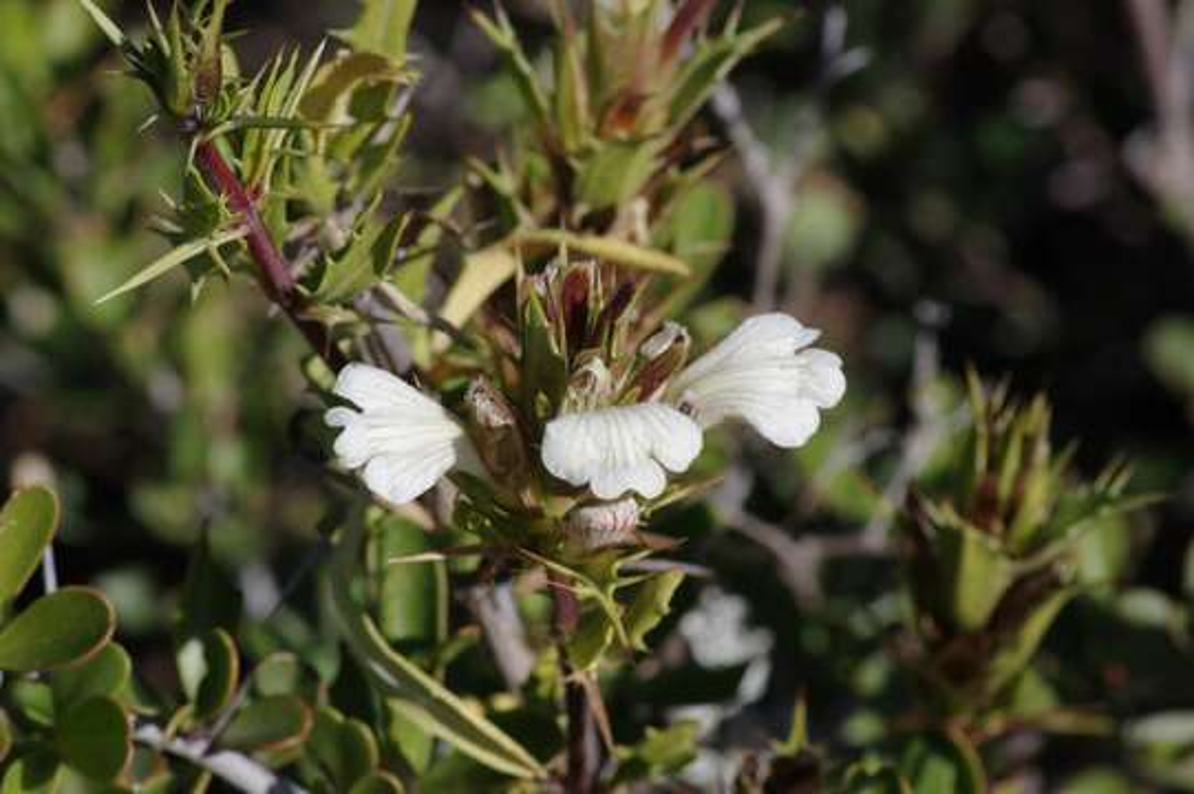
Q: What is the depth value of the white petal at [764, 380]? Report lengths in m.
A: Close to 0.353 m.
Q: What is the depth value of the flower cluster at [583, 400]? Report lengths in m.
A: Close to 0.345 m.
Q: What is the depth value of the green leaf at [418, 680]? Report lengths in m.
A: Close to 0.384 m.
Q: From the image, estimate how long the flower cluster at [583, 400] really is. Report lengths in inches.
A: It measures roughly 2.9 in.
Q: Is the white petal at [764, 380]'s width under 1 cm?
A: No
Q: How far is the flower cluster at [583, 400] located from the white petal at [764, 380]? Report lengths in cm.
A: Roughly 2.7 cm.
